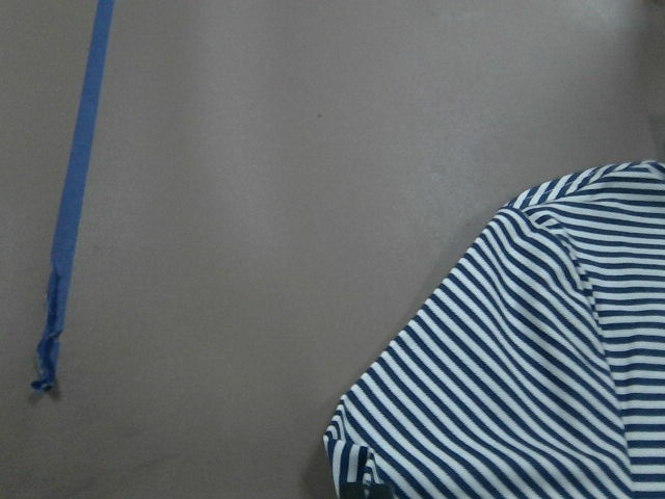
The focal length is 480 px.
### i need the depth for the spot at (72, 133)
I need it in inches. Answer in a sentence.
The spot at (72, 133) sits 9.6 in from the camera.

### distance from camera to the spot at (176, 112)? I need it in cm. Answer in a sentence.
The distance from the camera to the spot at (176, 112) is 25.7 cm.

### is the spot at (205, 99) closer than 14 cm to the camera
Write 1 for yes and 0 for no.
0

